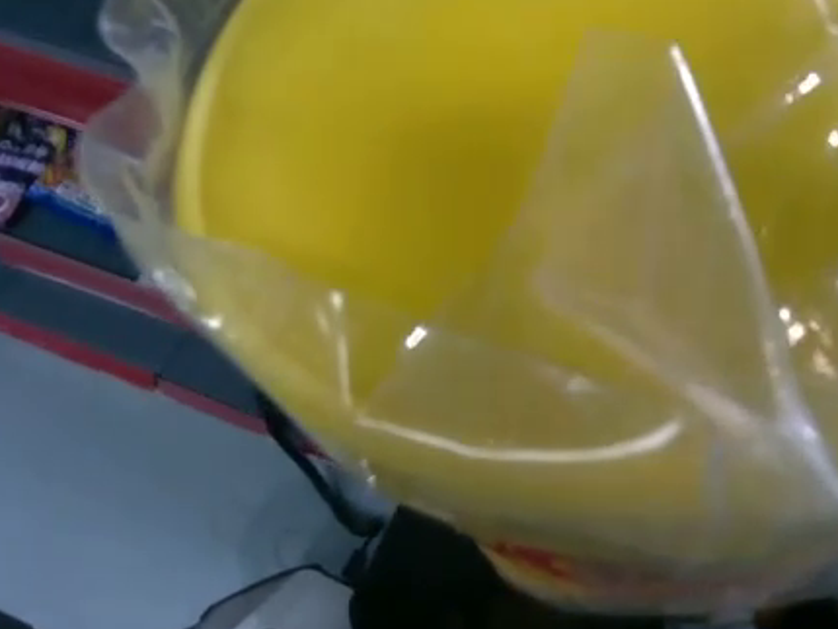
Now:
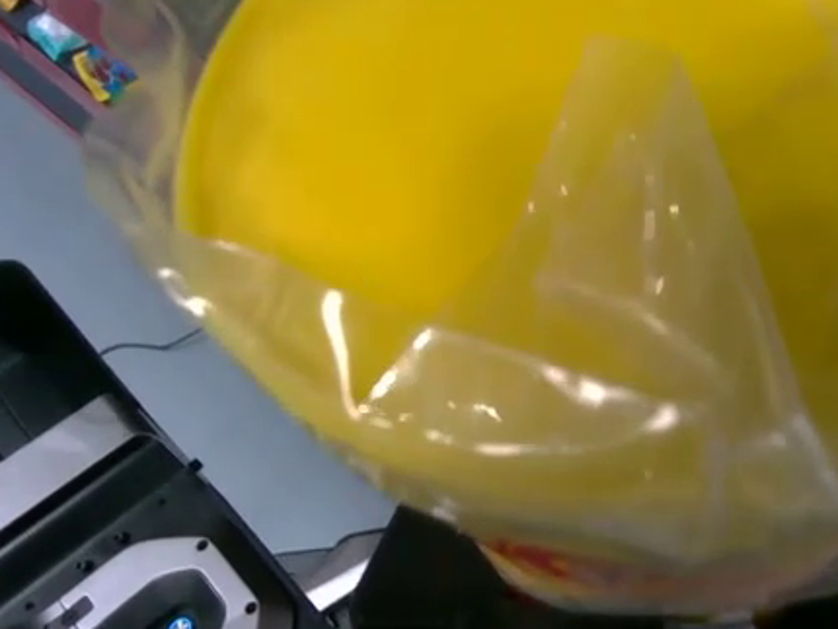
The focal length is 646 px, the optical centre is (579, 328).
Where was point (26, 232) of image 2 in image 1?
out of view
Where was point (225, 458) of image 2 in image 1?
out of view
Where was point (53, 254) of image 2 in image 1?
out of view
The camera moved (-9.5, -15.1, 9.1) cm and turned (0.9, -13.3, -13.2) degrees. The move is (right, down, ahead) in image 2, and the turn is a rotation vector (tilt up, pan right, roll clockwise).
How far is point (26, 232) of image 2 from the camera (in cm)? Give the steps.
In image 1: out of view, so can't triangulate
Depth by eye ~ 153.7 cm
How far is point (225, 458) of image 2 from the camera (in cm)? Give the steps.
In image 1: out of view, so can't triangulate
Depth by eye ~ 132.7 cm
